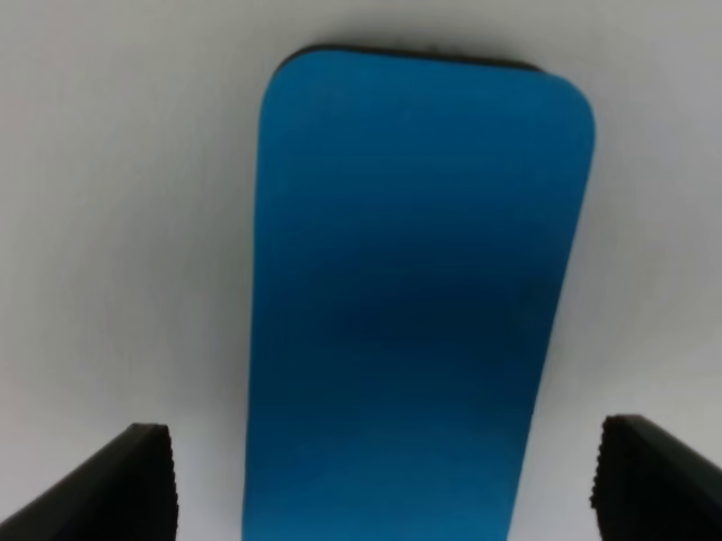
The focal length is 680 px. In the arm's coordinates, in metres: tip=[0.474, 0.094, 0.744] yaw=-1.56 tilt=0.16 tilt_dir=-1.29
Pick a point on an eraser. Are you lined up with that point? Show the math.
Eraser: pixel (412, 293)
Spot straight below the gripper: (378, 418)
Error right in the image ≈ 0.006 m
Error up in the image ≈ 0.025 m
Image right, in the arm's axes = (cos(yaw), sin(yaw)) = (cos(-1.56), sin(-1.56)) = (0.011, -1.000)
Image up, in the arm's axes = (-sin(yaw), cos(yaw)) = (1.000, 0.011)
Move = error right * image right + error up * image up = 0.006 * (0.011, -1.000) + 0.025 * (1.000, 0.011) = (0.025, -0.006) m
Target = tip + move = (0.474, 0.094) + (0.025, -0.006) = (0.499, 0.088) m
Distance to move = sqrt(0.025^2 + (-0.006)^2) = 0.026 m
Lined up (within 0.02 m)? 0.026 >= 0.02, so no
